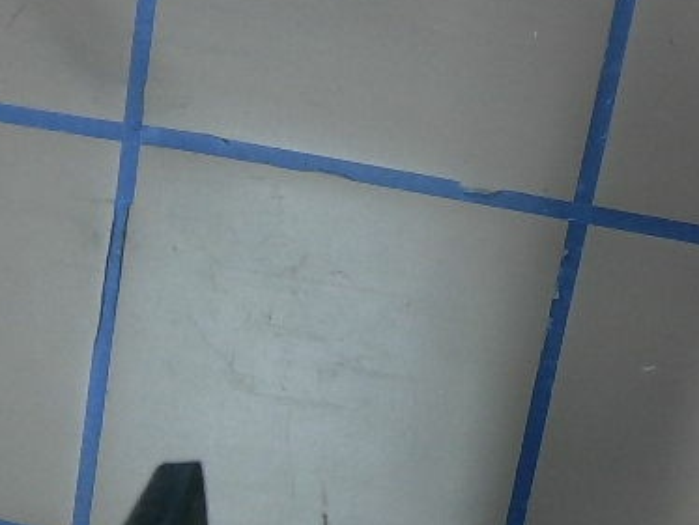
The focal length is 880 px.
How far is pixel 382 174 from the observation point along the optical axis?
0.454m

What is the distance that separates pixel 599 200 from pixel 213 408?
235 mm

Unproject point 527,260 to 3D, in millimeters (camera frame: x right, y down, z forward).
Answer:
(93, -1, 449)

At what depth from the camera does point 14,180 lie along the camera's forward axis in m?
0.485

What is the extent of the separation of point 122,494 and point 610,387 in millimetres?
277

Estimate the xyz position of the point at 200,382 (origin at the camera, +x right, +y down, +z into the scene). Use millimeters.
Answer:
(-81, 66, 485)

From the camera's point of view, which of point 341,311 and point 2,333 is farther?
point 2,333

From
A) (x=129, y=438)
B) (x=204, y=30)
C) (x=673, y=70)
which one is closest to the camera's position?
(x=673, y=70)

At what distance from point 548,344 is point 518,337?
1.6 cm

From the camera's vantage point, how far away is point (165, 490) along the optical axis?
0.439ft

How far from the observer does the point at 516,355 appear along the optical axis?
457 millimetres

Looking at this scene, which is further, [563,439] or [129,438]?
[129,438]

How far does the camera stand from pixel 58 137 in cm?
47.8

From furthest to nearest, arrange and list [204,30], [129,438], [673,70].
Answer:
[129,438]
[204,30]
[673,70]

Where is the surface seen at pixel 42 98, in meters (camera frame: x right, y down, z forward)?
(-0.163, -0.087, 0.476)

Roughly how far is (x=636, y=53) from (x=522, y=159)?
0.251ft

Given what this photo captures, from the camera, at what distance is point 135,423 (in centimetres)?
49.4

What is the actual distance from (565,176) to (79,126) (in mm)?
257

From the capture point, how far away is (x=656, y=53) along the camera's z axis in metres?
0.426

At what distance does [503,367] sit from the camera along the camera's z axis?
0.459 meters

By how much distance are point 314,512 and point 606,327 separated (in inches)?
7.44

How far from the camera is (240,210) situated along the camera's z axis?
468 mm
